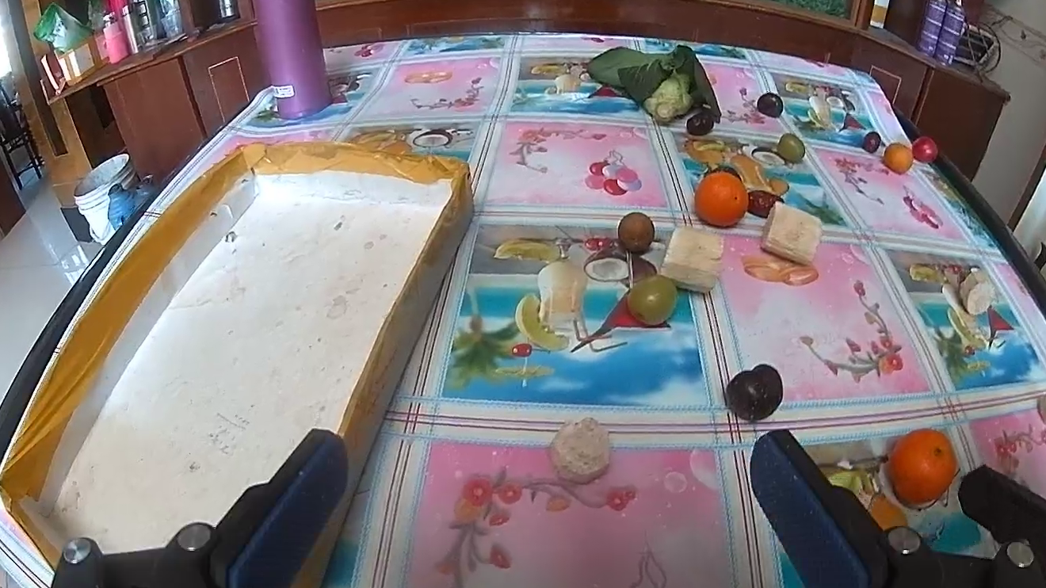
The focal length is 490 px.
(1) Sliding the beige chunk toward the dark plum? Push it left or right, as the camera sees it?
Solution: right
(2) If the picture were rotated 270 degrees clockwise, would the tall purple bottle @ [287, 15] appear above or below the beige chunk?
Solution: below
(3) If the photo were flipped upside down, which of the dark plum or the tall purple bottle @ [287, 15] would end up nearer the bottom edge?
Solution: the tall purple bottle
(4) If this image loads line by line from the top down, which of the tall purple bottle @ [287, 15] or the dark plum appears on screen first?
Solution: the tall purple bottle
(5) To shift the view from the dark plum toward the tall purple bottle @ [287, 15], should the camera pan right or left?
Solution: left
(6) Suppose a depth-based mist overlay is applied to the picture. Which of the tall purple bottle @ [287, 15] or the dark plum would be hidden more by the mist?
Solution: the tall purple bottle
